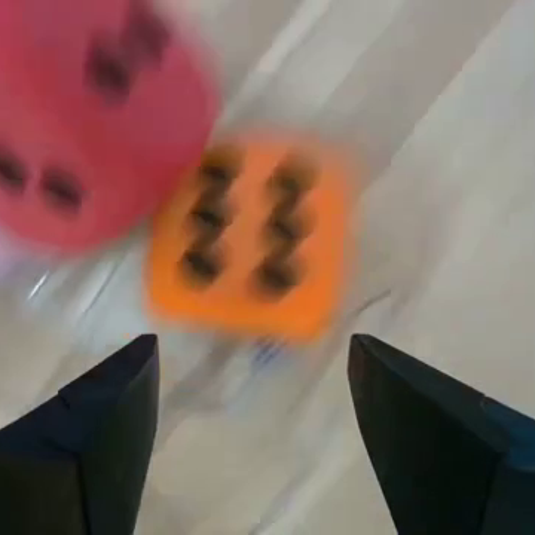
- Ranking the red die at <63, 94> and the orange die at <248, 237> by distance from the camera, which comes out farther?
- The orange die.
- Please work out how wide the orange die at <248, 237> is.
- Roughly 7.9 cm.
